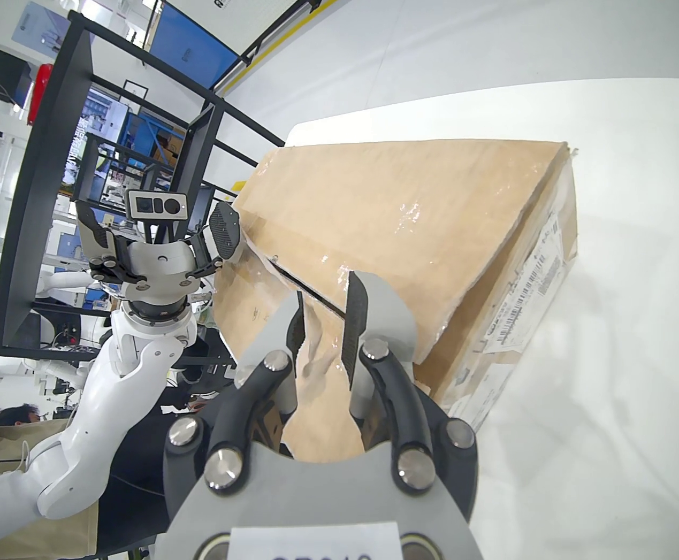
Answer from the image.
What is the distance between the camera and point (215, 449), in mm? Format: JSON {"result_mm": 61}
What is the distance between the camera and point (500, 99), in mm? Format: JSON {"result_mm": 294}
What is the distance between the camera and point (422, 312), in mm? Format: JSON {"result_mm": 128}
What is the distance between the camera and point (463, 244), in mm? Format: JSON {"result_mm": 126}
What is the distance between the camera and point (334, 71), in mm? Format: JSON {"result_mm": 1612}
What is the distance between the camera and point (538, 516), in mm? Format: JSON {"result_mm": 204}
